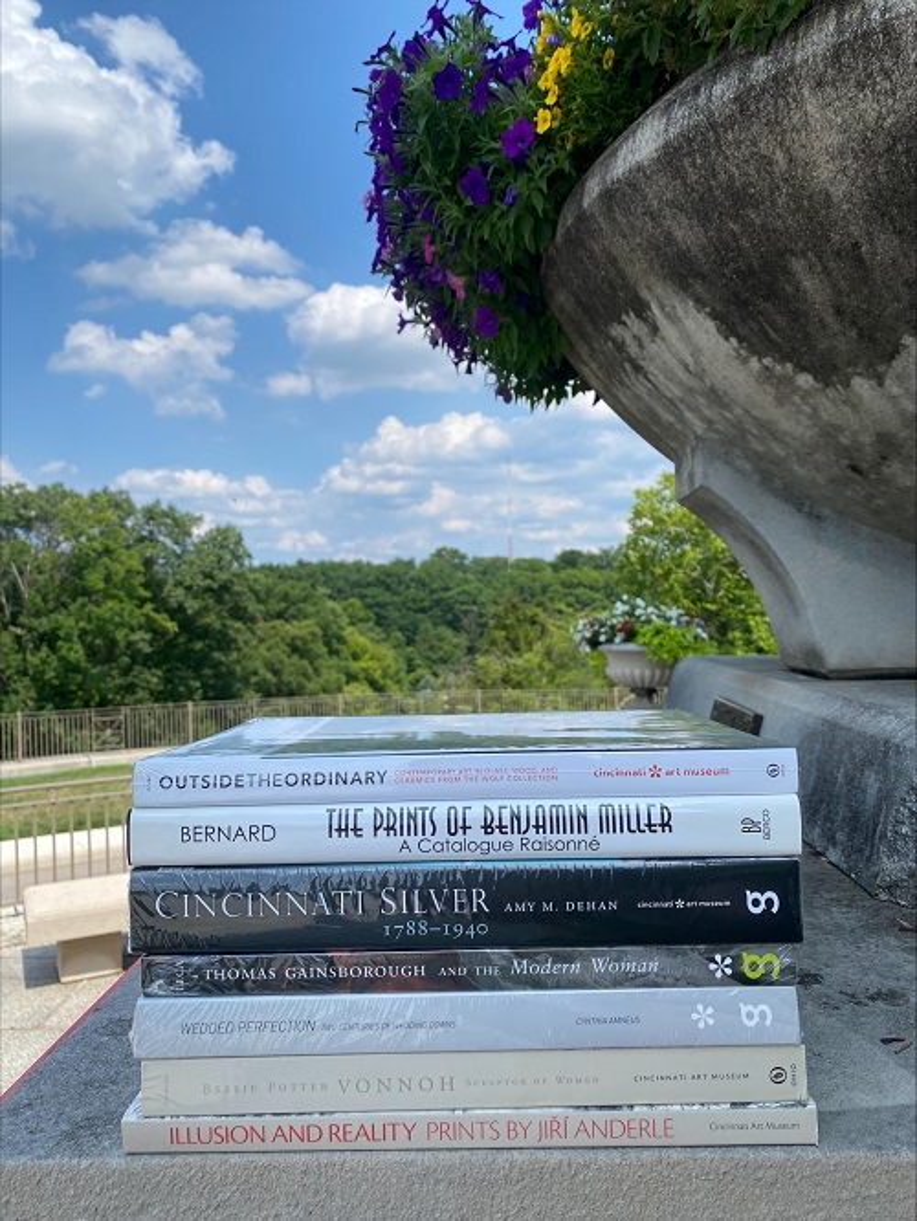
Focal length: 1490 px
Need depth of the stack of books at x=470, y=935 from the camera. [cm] Looks like 66.3 centimetres.
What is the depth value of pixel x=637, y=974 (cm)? The depth is 66.1 centimetres.
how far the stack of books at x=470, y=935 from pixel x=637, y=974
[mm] Somewhere around 76 millimetres.
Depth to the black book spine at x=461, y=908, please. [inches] It's about 26.0 inches away.
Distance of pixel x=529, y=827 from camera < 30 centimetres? no
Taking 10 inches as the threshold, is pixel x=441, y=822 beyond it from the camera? yes
